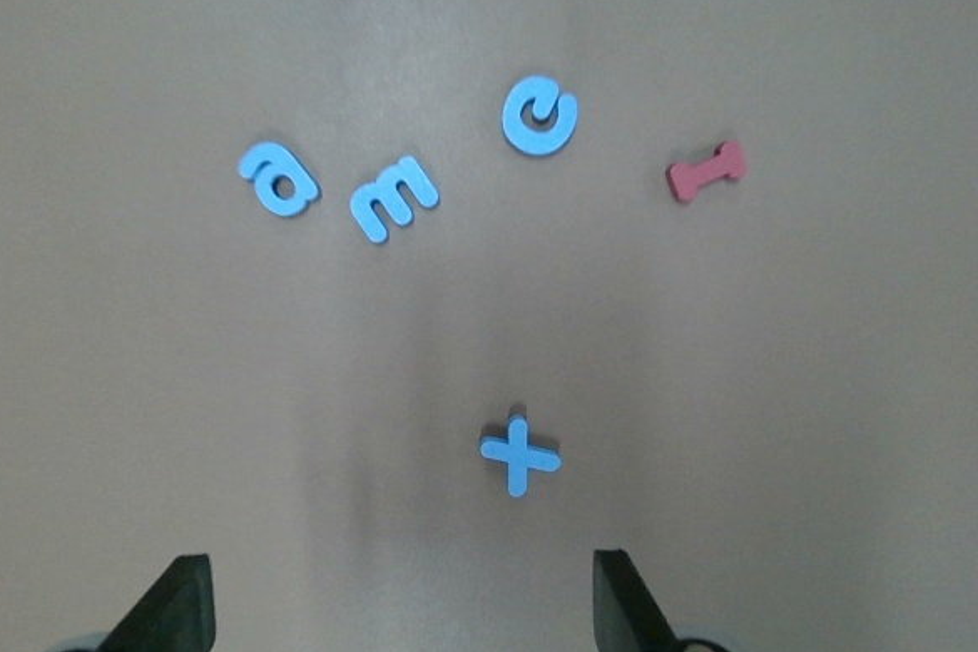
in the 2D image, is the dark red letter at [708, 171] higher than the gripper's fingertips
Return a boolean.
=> True
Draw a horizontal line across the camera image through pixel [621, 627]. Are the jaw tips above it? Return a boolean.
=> True
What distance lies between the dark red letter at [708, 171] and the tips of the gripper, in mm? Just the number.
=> 211
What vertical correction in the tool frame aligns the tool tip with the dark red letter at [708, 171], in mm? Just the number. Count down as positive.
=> -113
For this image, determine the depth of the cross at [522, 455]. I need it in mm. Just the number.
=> 300
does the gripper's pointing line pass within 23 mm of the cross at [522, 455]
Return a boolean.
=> False
